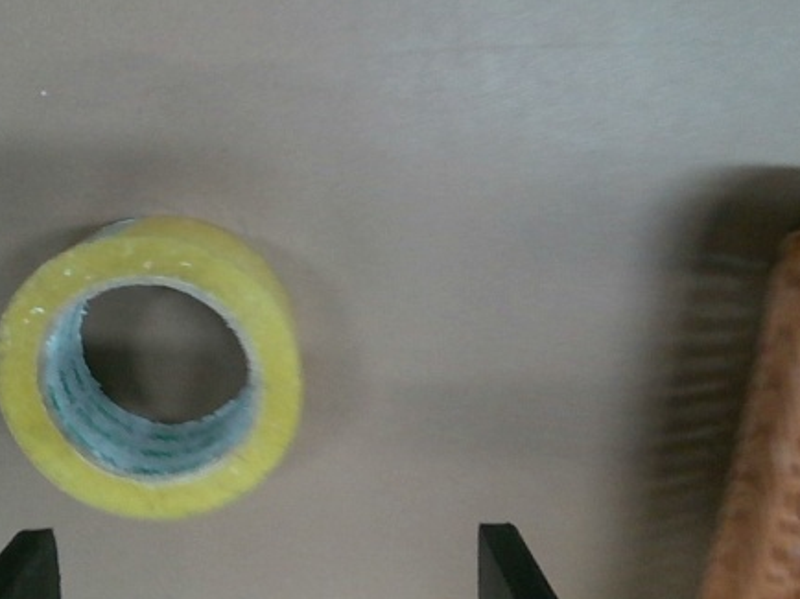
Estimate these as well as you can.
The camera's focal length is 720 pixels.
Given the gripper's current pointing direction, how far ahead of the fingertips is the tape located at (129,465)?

About 3.9 inches.

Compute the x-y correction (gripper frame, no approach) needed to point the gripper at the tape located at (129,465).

2.3 inches to the left / 0.8 inches down.

